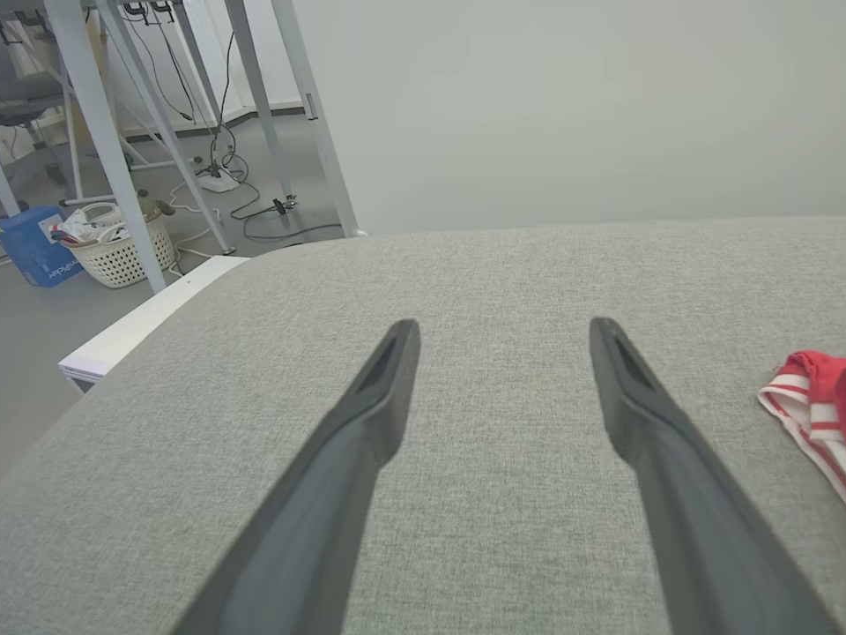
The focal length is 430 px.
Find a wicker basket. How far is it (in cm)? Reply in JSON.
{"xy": [109, 258], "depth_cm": 114.0}
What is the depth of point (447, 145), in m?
0.611
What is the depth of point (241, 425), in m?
0.244
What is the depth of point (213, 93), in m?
2.149
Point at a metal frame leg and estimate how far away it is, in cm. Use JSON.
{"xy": [137, 64], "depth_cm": 101.1}
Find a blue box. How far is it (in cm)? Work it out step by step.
Position in the image: (47, 263)
Edge pixels: (23, 211), (52, 285)
Size in pixels = sqrt((52 - 23)**2 + (285 - 211)**2) = 79 px
True size ~ 22.8 cm
Distance = focal length * true size / size in pixels = 430 * 22.8 / 79 = 124.1 cm
